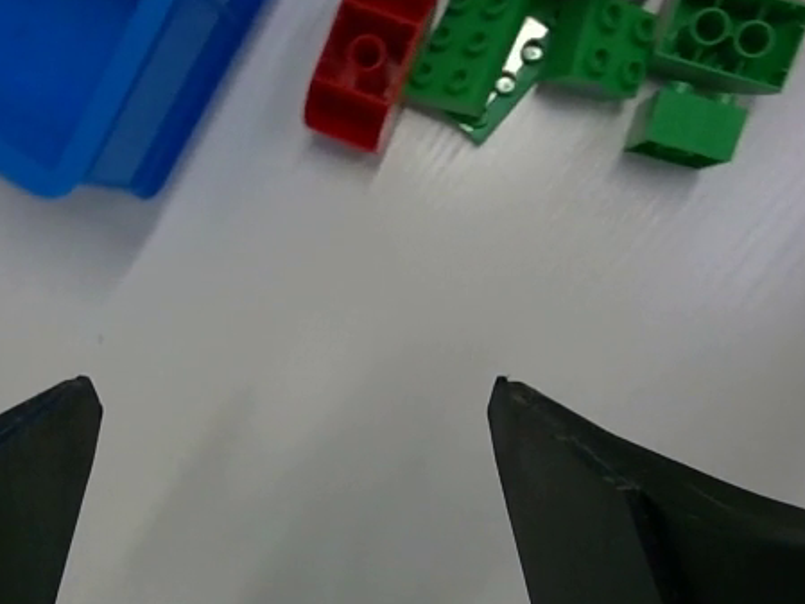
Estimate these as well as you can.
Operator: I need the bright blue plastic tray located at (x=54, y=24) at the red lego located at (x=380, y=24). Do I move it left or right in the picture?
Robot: right
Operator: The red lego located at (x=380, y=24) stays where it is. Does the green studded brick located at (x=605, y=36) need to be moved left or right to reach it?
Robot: left
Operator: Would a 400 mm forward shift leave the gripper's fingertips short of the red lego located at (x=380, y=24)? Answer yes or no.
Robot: no
